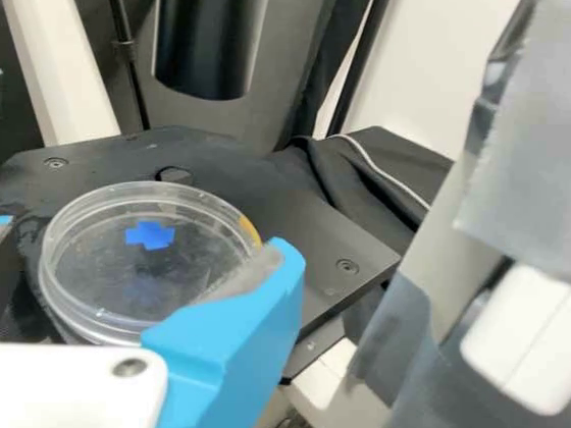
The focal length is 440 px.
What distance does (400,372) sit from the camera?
14.7 cm

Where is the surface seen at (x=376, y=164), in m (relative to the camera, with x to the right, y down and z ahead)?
(0.118, -0.065, 0.579)

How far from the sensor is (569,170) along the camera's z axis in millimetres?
82

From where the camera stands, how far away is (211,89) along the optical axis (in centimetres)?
19.0

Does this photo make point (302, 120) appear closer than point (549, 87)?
No

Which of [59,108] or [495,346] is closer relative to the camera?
[495,346]

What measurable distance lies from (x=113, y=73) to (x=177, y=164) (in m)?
0.616

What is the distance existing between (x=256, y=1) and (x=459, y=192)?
0.117 metres

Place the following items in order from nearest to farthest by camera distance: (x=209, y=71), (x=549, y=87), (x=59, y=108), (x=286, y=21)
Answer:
1. (x=549, y=87)
2. (x=209, y=71)
3. (x=59, y=108)
4. (x=286, y=21)

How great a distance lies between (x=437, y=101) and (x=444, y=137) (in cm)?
6.9

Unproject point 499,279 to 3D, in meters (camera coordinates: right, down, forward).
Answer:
(0.054, 0.017, 0.115)

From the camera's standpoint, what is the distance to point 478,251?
0.384 feet

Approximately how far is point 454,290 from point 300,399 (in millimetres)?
104

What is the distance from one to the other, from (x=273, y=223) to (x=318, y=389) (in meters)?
0.106

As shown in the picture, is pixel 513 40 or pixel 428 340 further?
pixel 428 340

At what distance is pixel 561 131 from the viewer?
0.269 ft

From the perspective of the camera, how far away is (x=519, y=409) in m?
0.111

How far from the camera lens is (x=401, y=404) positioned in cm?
13.8

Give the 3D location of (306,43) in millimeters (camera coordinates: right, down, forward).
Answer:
(35, -285, 737)

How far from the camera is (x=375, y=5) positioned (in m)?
0.850

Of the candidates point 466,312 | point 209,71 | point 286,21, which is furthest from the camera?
point 286,21

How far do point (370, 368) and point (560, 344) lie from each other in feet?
0.266

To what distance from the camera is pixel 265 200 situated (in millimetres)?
291
